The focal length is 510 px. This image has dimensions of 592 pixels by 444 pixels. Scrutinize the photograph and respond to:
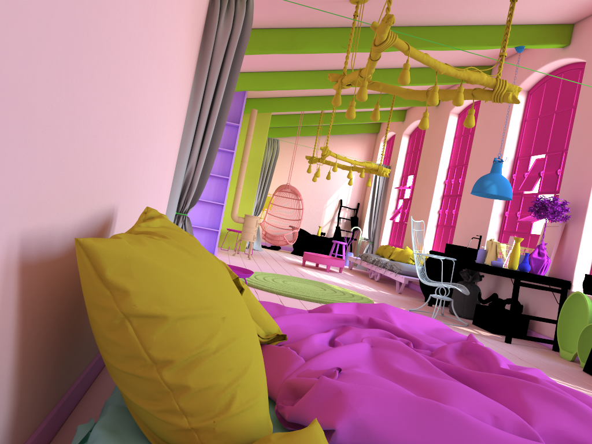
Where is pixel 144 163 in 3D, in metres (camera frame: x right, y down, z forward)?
(-0.78, -0.33, 2.63)

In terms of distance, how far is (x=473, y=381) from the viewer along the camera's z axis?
2050 millimetres

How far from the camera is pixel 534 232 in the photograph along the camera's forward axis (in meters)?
13.7

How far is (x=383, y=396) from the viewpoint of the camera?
1572 mm

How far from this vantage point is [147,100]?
7.78 ft

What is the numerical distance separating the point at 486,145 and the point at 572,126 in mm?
1769

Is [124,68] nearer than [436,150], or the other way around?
[124,68]

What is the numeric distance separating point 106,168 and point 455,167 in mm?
8948

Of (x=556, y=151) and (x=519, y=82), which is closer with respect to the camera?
(x=556, y=151)

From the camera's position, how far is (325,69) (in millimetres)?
8281

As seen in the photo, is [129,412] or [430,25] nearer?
[129,412]

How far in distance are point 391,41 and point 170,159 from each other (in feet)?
6.48

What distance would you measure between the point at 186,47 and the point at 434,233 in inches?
304

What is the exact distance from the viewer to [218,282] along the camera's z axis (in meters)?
1.49

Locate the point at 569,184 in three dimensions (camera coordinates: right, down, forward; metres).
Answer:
(3.32, -0.53, 6.23)

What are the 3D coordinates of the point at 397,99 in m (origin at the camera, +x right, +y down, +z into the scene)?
(2.10, -2.65, 10.60)

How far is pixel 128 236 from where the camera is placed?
1.32 meters

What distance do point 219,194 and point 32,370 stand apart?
7840mm

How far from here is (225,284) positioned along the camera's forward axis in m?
1.55

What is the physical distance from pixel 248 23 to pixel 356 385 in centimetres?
370

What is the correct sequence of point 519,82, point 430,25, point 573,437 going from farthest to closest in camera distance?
point 519,82 > point 430,25 > point 573,437

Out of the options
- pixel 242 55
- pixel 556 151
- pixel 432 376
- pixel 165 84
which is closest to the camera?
pixel 432 376

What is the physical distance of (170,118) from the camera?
132 inches
